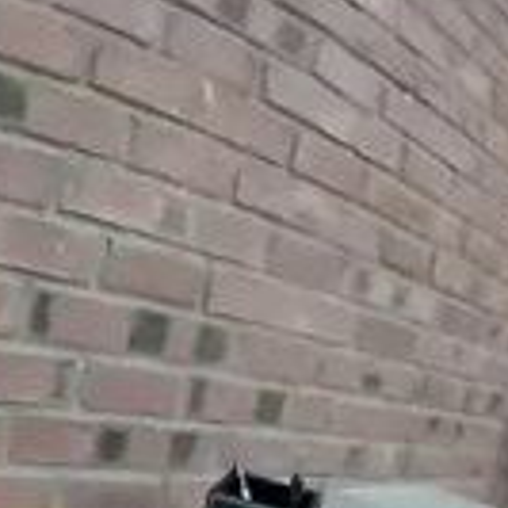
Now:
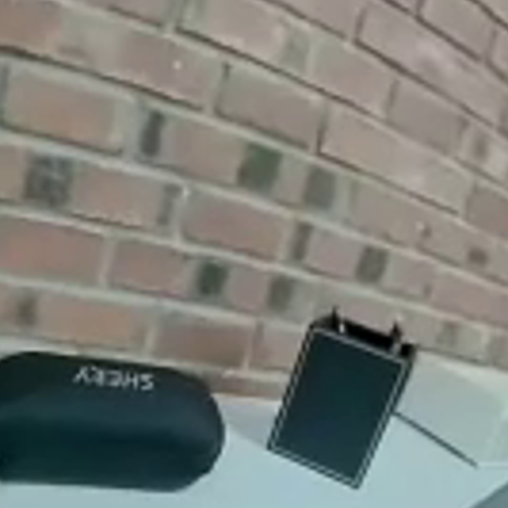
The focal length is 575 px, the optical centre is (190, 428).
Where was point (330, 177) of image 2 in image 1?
[219, 332]
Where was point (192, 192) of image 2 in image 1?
[86, 364]
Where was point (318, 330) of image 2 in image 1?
[221, 494]
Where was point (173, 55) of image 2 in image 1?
[55, 236]
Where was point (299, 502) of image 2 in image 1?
out of view
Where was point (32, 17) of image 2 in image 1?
out of view
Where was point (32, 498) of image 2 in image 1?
out of view
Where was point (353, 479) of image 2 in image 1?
out of view
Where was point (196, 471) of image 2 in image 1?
out of view
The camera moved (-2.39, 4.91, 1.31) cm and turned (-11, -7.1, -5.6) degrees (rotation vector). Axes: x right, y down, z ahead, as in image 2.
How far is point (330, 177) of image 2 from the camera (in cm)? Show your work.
In image 1: (219, 332)
Lens distortion: too large to triangulate
Estimated depth ≈ 55.5 cm
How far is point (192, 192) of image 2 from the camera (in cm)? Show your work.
In image 1: (86, 364)
Lens distortion: too large to triangulate
Estimated depth ≈ 50.7 cm
